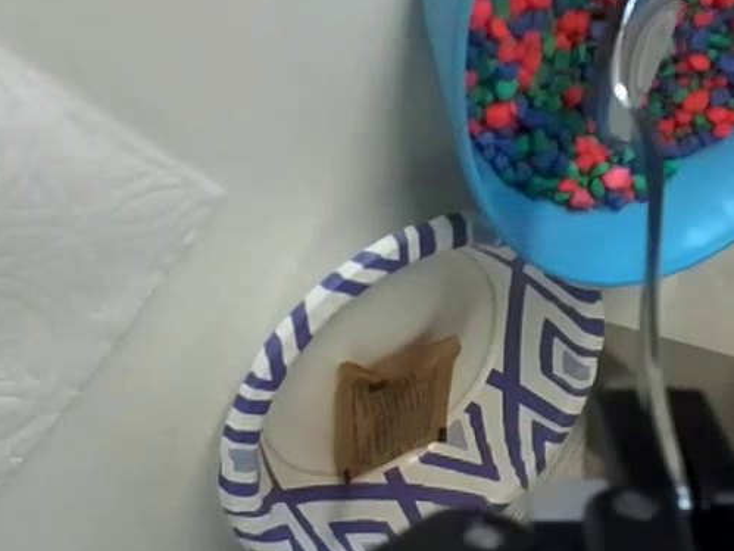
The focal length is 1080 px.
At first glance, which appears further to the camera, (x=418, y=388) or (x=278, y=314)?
(x=418, y=388)

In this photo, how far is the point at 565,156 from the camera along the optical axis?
1.090ft

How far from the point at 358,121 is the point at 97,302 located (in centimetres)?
9.4

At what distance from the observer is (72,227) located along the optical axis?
302 millimetres

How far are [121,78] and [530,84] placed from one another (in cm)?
11.2

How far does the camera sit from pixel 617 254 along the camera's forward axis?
0.34 metres

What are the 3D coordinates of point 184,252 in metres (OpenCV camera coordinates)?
(-0.054, -0.006, 0.327)

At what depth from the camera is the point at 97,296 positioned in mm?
319

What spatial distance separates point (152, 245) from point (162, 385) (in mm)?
53

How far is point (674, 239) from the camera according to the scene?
34.6cm

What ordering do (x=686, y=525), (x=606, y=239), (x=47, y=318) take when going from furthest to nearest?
(x=606, y=239), (x=47, y=318), (x=686, y=525)

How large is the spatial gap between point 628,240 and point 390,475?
0.14 meters

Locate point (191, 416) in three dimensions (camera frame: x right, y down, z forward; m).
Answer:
(-0.058, 0.047, 0.361)

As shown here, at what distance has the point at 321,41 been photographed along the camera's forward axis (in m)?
0.31

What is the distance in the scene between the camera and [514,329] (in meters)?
0.41

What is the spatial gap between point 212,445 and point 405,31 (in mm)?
153

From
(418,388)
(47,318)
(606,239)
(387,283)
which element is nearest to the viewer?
(47,318)

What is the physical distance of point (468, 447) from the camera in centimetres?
41.8

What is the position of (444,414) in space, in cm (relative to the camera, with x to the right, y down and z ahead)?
(3.1, 5.4, 41.7)

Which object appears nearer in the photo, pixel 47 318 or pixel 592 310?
pixel 47 318

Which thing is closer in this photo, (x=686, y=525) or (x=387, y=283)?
(x=686, y=525)

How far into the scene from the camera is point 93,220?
304 mm

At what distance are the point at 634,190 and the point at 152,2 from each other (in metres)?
0.16
